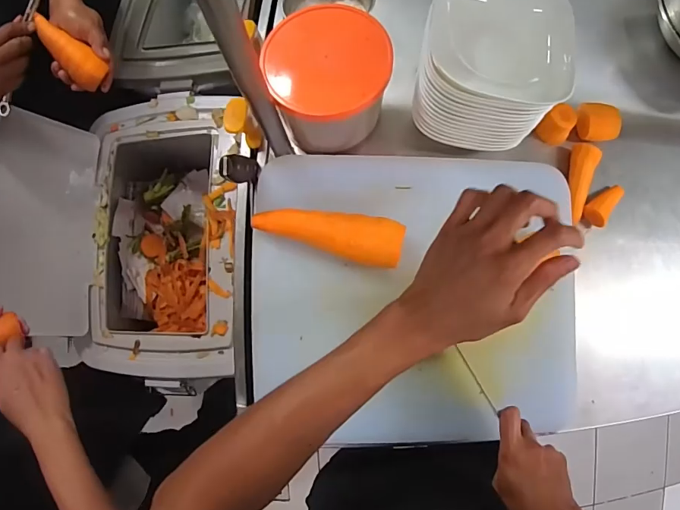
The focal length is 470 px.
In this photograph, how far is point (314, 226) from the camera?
51.0 centimetres

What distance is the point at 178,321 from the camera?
91.4 cm

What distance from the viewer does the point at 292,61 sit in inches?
18.22

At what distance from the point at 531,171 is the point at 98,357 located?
77.6 centimetres

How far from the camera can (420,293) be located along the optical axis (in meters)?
0.347

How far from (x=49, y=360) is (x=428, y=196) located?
50.4 centimetres

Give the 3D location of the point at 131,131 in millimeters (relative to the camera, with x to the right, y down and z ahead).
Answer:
(-403, -224, 801)

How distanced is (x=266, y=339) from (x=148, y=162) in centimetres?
85.5

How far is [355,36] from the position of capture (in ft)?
1.486

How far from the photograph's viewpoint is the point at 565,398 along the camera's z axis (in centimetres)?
52.7

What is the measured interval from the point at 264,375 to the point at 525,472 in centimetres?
30.9

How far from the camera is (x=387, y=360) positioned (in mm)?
341

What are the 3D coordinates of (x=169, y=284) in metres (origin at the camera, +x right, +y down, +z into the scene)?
(-0.350, 0.059, 0.904)

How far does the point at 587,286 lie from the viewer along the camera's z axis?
0.556 m

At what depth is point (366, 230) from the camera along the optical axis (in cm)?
51.2

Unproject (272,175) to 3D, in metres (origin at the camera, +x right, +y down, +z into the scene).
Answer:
(-0.084, -0.096, 0.567)
